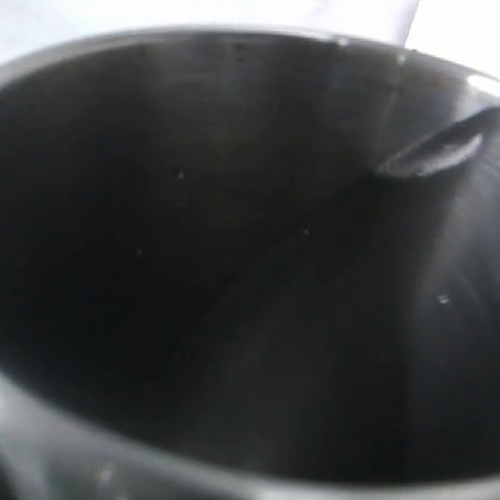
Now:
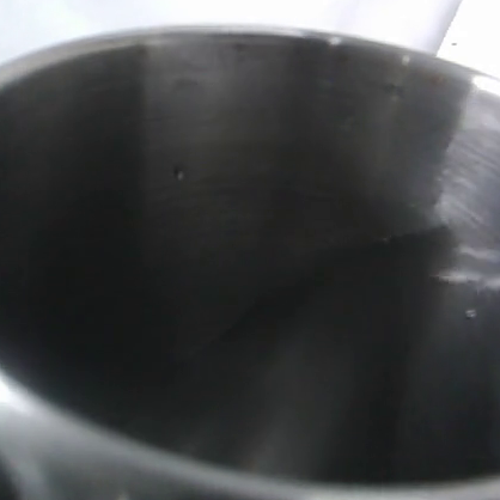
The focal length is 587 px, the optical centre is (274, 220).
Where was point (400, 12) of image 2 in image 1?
[356, 26]
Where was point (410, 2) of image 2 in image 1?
[365, 15]
